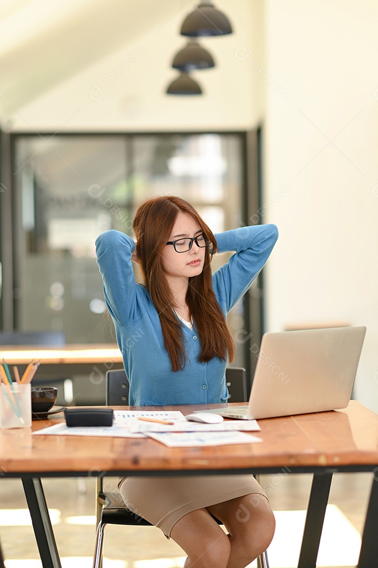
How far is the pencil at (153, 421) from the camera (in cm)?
436.6
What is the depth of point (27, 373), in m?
4.368
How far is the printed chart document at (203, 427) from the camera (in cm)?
426.2
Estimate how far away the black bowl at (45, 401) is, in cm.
450.6
